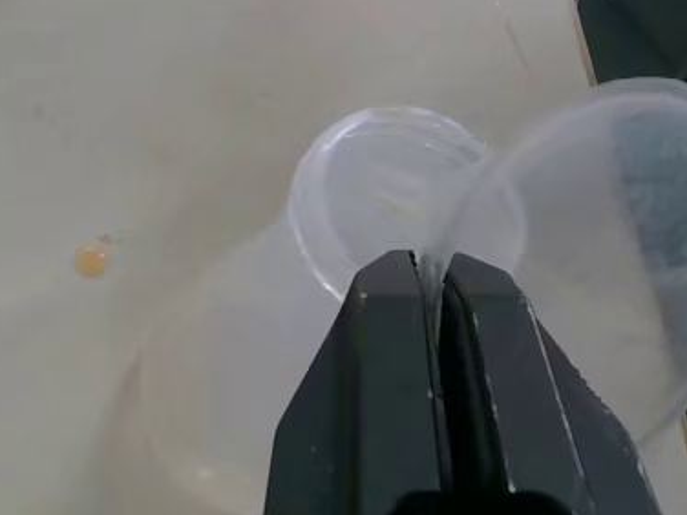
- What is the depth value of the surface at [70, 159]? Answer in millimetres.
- 241 millimetres.
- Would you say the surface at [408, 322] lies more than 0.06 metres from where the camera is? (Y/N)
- Y.
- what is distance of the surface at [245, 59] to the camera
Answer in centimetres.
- Depth: 27.0 centimetres.
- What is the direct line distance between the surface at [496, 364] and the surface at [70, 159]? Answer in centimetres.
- Roughly 20.6 centimetres in a straight line.
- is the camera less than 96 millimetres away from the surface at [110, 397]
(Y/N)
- N.
